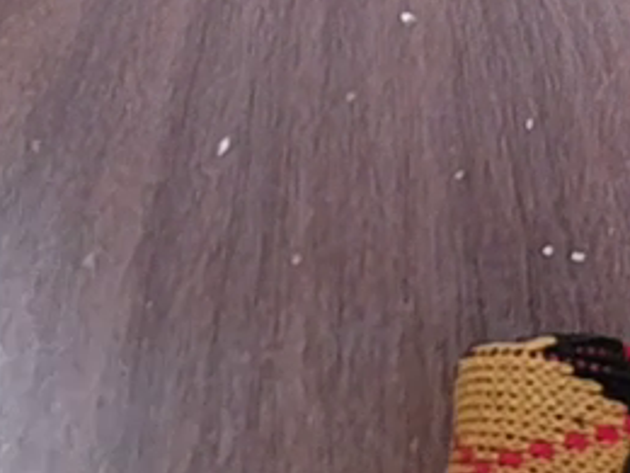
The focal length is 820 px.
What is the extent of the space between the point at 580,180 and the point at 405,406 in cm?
5.7

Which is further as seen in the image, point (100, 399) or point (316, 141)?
point (316, 141)

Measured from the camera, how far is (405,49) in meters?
0.15

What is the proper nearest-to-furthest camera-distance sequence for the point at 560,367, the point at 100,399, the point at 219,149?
the point at 560,367 < the point at 100,399 < the point at 219,149

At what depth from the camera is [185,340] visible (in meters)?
0.12

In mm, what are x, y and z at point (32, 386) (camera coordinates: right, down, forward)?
(-41, 21, 114)

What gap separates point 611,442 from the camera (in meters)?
0.09

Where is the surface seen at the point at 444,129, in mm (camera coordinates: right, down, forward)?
(23, -19, 147)

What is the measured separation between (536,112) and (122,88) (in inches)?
3.04

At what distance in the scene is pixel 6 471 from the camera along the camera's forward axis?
0.11 meters

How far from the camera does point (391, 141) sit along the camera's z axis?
0.472ft

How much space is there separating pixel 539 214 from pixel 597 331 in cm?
2.3

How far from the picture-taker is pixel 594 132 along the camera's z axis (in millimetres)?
154

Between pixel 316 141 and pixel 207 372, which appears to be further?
pixel 316 141

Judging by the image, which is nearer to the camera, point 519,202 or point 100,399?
point 100,399

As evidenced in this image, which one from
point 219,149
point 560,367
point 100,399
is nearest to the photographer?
point 560,367

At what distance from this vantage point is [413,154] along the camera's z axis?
0.14m

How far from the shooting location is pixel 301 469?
0.377 ft

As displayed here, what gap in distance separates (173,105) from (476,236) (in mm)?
57

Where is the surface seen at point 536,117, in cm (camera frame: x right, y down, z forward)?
(4.2, -2.3, 15.3)

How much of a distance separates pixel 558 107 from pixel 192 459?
96 mm

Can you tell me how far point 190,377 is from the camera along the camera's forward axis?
118 mm

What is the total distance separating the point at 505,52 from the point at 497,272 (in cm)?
5.0
